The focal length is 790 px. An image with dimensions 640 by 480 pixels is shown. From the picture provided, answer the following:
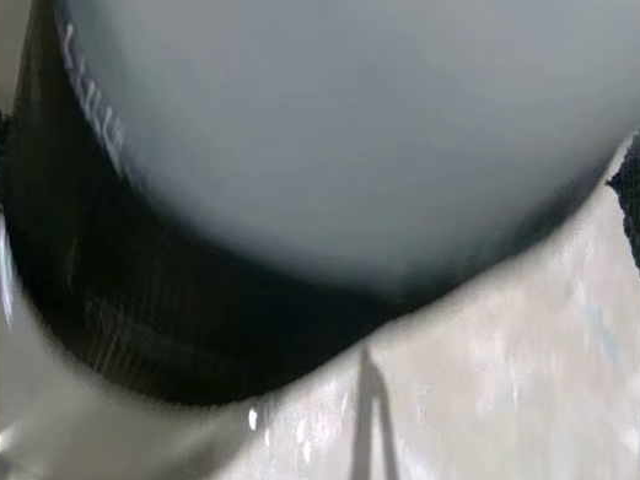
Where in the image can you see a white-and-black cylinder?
(338, 27)

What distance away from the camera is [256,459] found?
0.762 feet

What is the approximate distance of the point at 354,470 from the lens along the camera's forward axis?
0.795 feet

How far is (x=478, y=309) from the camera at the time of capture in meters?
0.28

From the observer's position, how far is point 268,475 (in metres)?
0.23

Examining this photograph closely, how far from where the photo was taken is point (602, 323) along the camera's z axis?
0.30 metres
